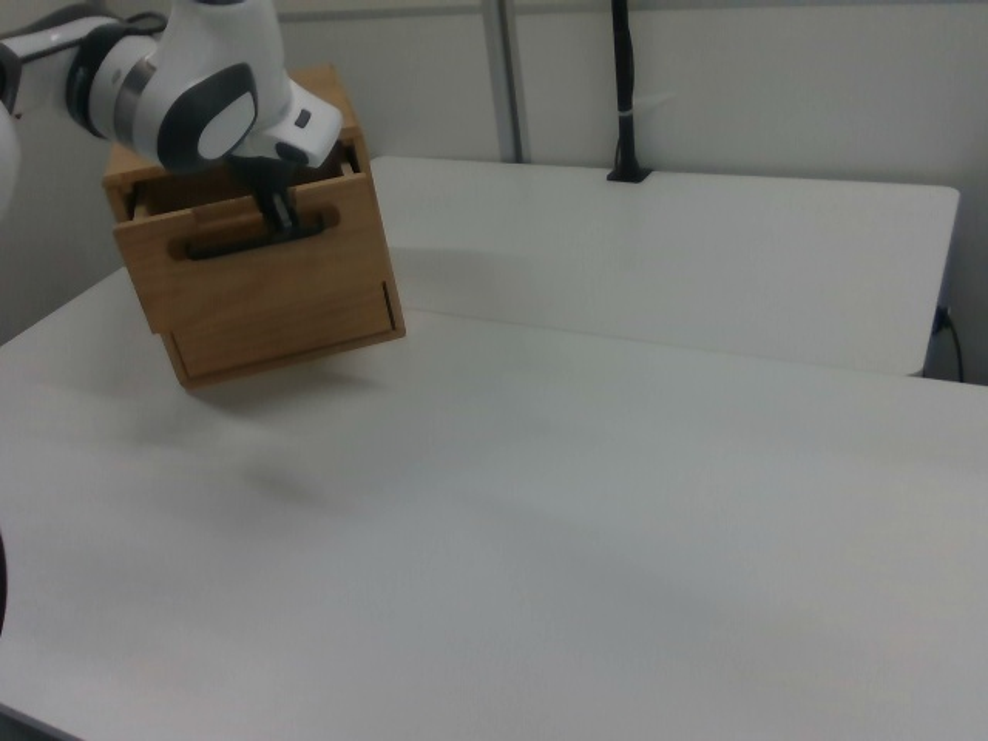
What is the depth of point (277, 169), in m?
0.951
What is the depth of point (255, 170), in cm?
94.2
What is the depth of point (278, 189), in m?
0.975
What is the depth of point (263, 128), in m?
0.885
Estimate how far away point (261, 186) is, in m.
0.962
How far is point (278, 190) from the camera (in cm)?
97.7
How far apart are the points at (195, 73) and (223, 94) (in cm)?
2.7
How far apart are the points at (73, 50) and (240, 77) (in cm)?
13.5
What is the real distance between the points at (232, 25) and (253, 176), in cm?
19.7
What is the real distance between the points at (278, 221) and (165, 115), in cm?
24.8
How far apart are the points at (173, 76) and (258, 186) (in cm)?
20.6
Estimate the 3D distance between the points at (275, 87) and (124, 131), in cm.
14.9
